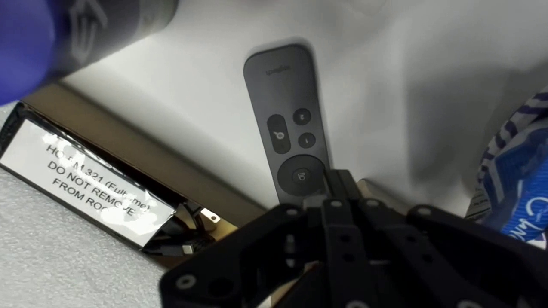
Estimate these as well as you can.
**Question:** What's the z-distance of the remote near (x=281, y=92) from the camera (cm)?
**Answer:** Approximately 21.8 centimetres.

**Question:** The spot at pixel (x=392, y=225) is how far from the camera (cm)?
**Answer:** Roughly 10.5 centimetres.

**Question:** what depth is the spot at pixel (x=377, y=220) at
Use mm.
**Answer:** Its depth is about 114 millimetres.

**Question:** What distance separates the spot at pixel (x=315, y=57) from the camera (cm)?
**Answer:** About 21.2 centimetres from the camera.

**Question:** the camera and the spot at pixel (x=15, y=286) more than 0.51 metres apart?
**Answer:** Nope.

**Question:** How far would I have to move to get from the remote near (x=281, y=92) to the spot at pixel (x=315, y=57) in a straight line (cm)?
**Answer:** 3.2 centimetres or so.

